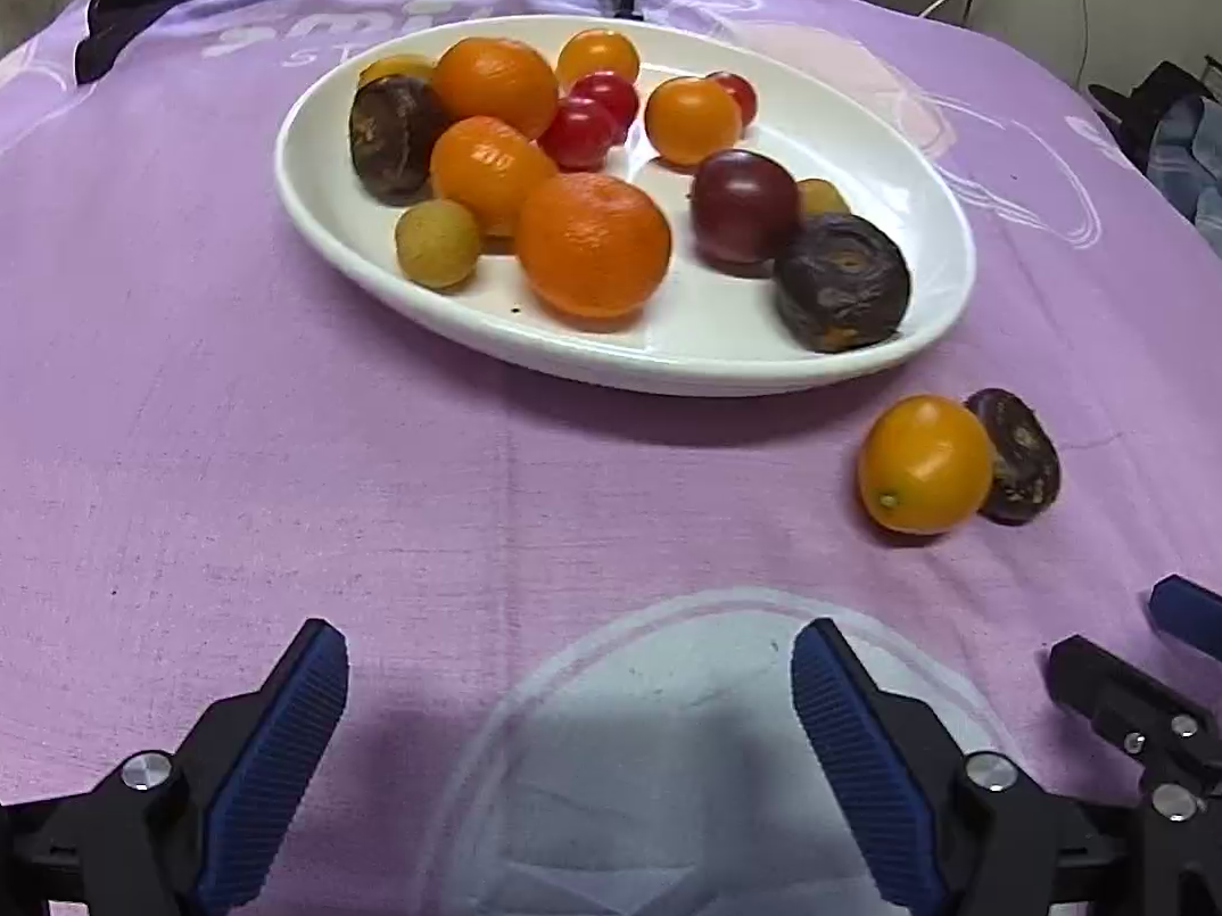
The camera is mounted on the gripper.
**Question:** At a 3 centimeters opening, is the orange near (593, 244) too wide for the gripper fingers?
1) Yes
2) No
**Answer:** 1) Yes

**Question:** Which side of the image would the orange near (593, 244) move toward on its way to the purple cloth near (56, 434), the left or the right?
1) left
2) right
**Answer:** 1) left

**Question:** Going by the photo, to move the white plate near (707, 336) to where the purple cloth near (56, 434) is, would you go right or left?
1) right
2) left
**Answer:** 2) left

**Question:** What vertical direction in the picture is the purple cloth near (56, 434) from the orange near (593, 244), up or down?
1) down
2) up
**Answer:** 1) down

